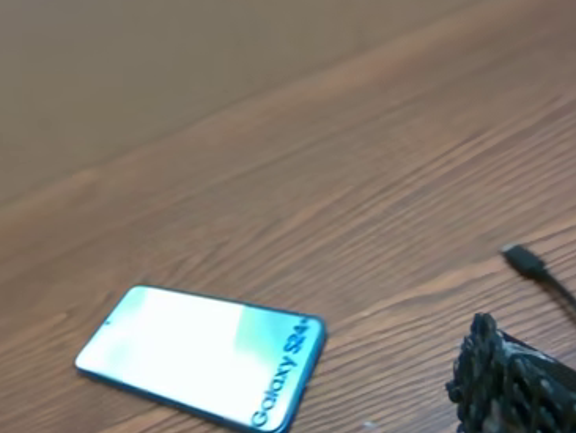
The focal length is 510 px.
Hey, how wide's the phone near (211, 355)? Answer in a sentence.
For the phone near (211, 355), the width is 7.3 centimeters.

